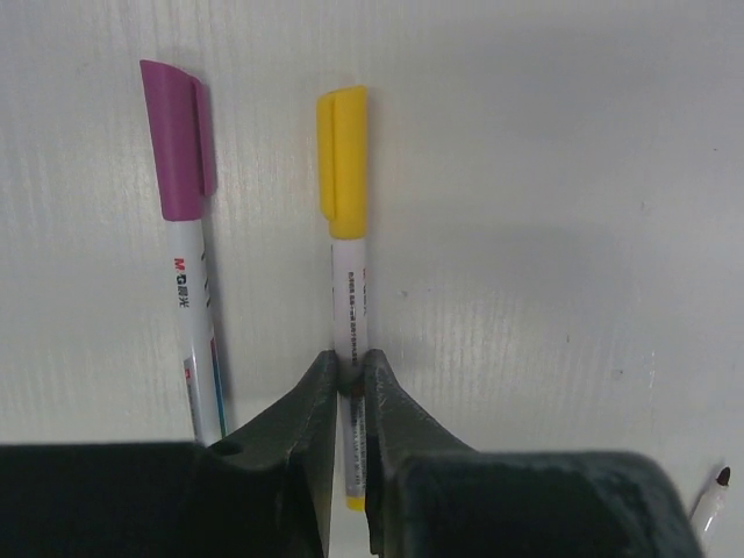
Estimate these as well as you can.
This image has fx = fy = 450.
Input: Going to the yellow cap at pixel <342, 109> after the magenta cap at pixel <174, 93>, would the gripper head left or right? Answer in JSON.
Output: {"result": "right"}
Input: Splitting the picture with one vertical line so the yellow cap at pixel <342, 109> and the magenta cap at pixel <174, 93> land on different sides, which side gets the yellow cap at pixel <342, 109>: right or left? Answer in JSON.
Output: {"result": "right"}
